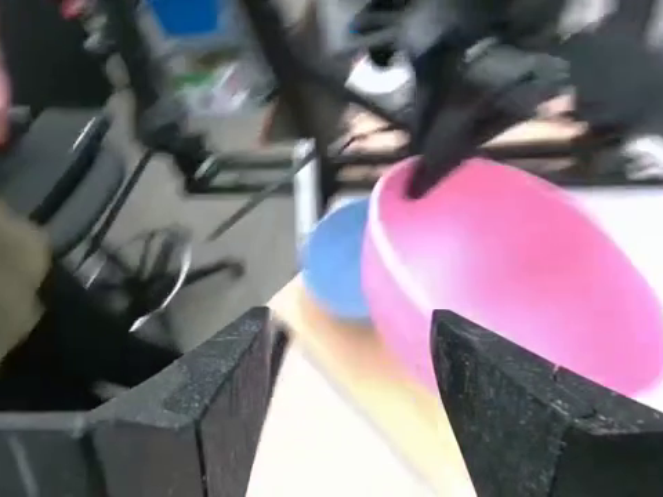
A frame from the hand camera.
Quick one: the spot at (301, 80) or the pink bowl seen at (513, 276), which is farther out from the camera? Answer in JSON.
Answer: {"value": "spot at (301, 80)"}
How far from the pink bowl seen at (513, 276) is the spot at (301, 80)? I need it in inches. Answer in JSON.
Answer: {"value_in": 15.2}
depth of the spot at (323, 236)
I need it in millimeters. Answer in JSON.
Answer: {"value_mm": 482}
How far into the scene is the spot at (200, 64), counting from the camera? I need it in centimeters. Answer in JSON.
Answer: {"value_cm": 264.7}
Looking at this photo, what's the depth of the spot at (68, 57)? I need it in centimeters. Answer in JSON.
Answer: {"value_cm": 280.2}
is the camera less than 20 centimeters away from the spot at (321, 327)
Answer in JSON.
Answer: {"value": false}
